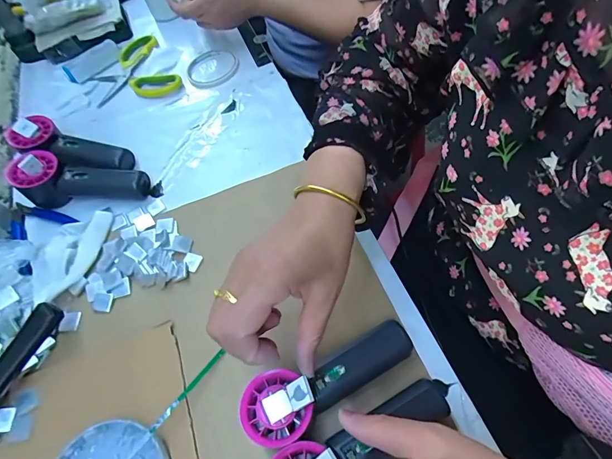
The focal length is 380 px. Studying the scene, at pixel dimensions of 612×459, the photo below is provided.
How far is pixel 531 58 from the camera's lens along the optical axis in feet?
0.643

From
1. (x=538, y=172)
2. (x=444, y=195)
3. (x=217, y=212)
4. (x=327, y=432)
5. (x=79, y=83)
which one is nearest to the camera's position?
(x=538, y=172)

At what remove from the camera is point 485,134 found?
237 mm

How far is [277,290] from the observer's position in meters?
0.252

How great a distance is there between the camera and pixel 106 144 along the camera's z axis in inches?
20.85

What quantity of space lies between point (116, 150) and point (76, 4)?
37.8 centimetres

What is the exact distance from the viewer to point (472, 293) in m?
0.362

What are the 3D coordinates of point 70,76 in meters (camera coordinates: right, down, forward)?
(-0.383, -0.250, 0.637)

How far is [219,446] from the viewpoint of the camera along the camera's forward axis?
34.1 cm

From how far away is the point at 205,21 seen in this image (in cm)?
62.1

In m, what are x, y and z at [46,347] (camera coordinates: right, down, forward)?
(-0.270, 0.123, 0.409)

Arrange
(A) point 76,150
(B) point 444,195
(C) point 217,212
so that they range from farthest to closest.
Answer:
(A) point 76,150 → (C) point 217,212 → (B) point 444,195

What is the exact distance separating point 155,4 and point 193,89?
0.801 feet

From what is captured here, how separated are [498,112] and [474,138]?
0.024 m

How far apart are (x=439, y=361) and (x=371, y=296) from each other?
88mm

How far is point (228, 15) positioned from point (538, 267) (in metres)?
0.569

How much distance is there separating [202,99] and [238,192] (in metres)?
0.192

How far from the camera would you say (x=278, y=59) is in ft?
2.565

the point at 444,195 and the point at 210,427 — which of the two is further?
the point at 210,427

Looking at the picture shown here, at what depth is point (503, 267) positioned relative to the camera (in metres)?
0.244

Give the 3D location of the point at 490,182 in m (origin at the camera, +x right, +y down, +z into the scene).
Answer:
(0.123, -0.032, 0.245)

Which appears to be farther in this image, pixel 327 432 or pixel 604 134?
pixel 327 432

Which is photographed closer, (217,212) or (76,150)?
(217,212)
